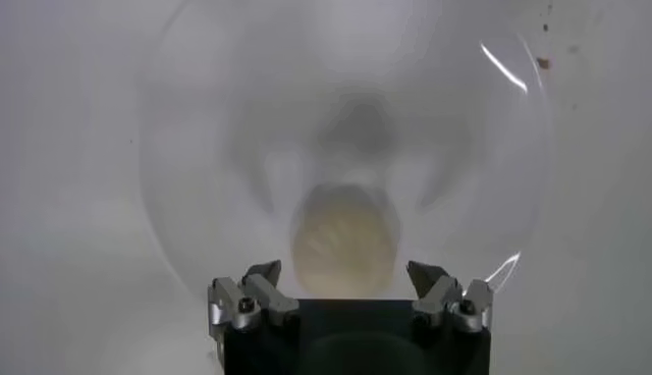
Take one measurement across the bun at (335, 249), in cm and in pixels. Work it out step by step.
Actual span ≈ 8.5 cm
Opposite edges: (292, 249), (395, 249)
Span in pixels = 395 − 292 = 103 px
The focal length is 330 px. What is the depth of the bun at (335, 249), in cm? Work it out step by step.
Distance from the camera = focal length × actual span ÷ span in pixels = 330 × 8.5 ÷ 103 = 27.2 cm
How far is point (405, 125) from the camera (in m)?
0.271
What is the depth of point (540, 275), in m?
0.288
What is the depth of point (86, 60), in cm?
25.3
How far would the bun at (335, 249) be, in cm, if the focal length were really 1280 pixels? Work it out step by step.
Distance from the camera = focal length × actual span ÷ span in pixels = 1280 × 8.5 ÷ 103 = 105.6 cm
